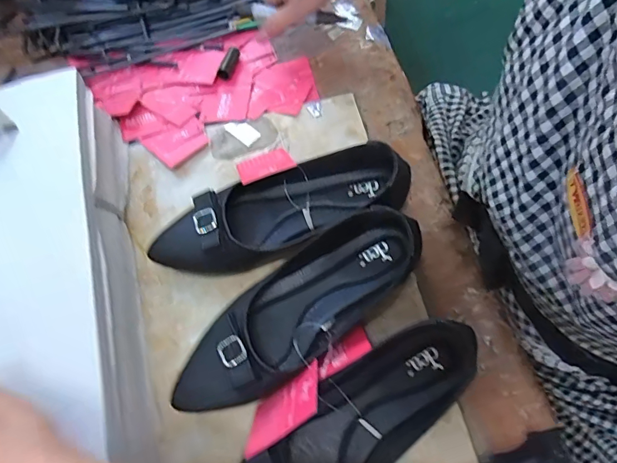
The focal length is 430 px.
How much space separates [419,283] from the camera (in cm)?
40.2

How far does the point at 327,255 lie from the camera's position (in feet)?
1.32

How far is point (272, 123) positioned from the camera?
1.597 ft

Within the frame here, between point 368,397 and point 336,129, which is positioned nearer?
point 368,397

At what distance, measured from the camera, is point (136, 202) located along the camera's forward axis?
469 mm

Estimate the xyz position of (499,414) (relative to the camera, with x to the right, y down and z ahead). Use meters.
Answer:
(0.164, 0.158, 0.366)

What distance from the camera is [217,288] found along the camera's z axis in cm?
41.9

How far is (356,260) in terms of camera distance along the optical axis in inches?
15.85

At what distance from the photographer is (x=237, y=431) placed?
0.38 m

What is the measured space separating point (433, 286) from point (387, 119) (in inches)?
7.87

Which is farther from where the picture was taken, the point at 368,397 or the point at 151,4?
the point at 151,4

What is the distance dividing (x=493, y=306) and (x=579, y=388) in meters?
0.12

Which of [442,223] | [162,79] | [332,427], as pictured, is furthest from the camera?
[162,79]

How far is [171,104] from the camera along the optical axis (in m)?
0.51

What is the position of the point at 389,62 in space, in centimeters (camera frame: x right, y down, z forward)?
(10.0, -20.6, 52.5)

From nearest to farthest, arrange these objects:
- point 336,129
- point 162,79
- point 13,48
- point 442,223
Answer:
point 442,223 < point 336,129 < point 162,79 < point 13,48

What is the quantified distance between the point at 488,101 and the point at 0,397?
56.9cm

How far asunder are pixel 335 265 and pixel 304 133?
6.42 inches

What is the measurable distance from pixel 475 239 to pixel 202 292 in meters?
0.27

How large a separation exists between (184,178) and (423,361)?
11.92 inches

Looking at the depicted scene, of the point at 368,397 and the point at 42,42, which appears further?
the point at 42,42

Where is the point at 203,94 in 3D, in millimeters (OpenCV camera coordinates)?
(-123, -162, 516)

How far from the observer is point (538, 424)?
355 millimetres
